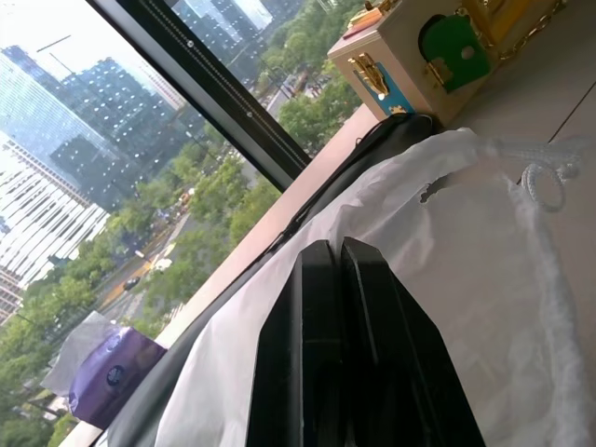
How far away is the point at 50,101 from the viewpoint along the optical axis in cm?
89.5

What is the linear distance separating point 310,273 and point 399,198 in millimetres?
56

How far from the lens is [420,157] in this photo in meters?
0.12

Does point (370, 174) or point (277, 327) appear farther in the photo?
point (370, 174)

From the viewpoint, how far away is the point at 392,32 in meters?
0.34

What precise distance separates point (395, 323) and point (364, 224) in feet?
0.15

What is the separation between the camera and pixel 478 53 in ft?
1.17

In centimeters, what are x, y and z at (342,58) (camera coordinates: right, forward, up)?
(4.9, 41.7, 19.4)

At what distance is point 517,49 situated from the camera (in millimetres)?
392

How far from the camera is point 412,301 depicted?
7.1cm

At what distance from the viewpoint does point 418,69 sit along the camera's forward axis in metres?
0.37

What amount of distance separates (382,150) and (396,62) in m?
0.09

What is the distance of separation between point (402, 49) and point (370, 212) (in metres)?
0.31

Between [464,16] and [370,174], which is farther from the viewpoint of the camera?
[464,16]

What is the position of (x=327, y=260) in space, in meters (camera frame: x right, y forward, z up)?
(0.006, 0.079, -0.007)

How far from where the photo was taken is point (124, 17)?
2.744ft

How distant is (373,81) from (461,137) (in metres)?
0.32

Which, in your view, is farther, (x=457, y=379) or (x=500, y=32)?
(x=500, y=32)

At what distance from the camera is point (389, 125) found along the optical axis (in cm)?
43.1

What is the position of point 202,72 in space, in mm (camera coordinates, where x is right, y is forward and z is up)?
(-248, 942, 404)

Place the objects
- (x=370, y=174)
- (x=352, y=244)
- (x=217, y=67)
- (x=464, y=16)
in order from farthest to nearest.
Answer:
(x=217, y=67)
(x=464, y=16)
(x=370, y=174)
(x=352, y=244)

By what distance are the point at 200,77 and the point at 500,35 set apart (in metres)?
0.75

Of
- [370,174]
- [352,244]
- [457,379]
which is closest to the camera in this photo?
[457,379]
